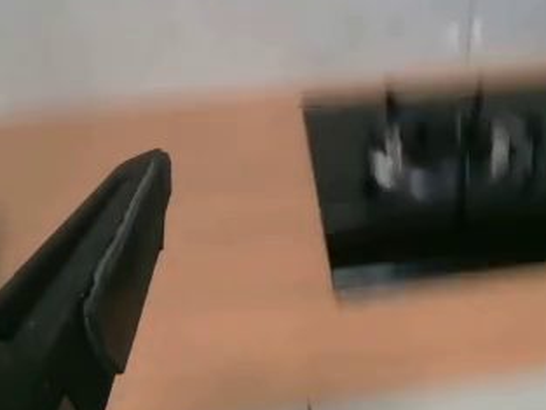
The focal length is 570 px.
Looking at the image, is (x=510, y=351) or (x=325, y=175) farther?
(x=325, y=175)

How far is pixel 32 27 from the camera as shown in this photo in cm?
84.3

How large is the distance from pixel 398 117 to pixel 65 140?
417 millimetres

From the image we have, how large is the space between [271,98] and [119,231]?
0.679 meters

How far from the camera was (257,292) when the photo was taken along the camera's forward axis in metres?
0.505

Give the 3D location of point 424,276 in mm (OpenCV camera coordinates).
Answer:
(138, 65, 506)

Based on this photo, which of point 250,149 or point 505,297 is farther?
point 250,149

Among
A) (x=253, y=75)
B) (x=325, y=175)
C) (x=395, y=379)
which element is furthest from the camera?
(x=253, y=75)

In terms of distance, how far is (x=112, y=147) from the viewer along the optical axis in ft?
2.384

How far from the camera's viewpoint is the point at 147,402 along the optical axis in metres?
0.458

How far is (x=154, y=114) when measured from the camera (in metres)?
0.775

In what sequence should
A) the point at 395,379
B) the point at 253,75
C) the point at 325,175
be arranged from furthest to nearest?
the point at 253,75
the point at 325,175
the point at 395,379

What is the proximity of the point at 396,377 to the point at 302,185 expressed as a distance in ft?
0.782

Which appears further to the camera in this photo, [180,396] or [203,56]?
[203,56]

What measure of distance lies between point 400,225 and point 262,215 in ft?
0.451

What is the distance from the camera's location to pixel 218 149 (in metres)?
0.682

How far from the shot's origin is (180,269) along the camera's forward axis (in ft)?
1.750

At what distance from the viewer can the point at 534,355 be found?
45.3cm

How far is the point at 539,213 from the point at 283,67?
0.477m

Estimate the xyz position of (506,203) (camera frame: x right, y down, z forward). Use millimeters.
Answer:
(241, -2, 562)

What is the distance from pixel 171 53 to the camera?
870 mm

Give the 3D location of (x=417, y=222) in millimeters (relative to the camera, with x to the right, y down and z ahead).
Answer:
(144, 17, 553)

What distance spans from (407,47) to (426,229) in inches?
16.93
